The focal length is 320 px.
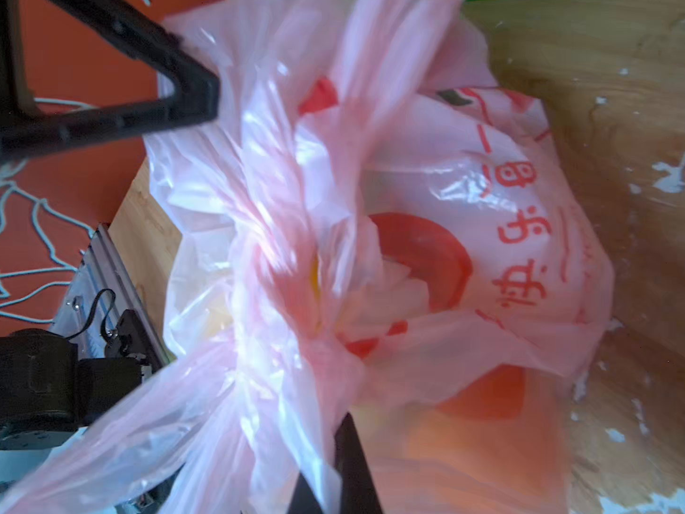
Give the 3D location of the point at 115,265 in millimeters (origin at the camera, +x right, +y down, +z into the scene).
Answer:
(-346, 12, 472)

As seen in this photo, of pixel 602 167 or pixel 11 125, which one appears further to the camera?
pixel 602 167

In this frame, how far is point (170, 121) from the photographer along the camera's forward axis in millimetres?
107

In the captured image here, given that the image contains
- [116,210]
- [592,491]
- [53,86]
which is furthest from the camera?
[116,210]

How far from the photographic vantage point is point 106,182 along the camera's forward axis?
516mm

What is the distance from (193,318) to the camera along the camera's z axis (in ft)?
0.436

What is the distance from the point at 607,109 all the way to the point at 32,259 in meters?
0.732

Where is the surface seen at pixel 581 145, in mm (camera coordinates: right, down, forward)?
(143, -62, 192)

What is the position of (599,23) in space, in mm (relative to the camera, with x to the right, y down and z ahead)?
(161, -137, 199)

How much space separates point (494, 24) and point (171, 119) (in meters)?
0.244

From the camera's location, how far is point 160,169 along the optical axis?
0.390ft

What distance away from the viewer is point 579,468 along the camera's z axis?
0.165m

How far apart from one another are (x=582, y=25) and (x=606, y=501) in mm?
254

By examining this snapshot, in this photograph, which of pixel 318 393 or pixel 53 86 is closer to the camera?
pixel 318 393

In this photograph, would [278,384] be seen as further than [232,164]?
No

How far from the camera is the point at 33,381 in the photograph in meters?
0.262

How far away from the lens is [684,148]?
0.168 meters

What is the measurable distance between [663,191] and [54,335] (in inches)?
18.24

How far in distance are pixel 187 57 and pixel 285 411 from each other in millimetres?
108

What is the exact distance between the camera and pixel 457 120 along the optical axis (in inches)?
4.58

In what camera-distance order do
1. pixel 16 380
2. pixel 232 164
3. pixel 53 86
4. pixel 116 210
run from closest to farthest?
pixel 232 164 < pixel 16 380 < pixel 53 86 < pixel 116 210

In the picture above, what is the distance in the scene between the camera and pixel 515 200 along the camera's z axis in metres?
0.115

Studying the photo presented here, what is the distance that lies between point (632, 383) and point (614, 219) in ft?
0.261
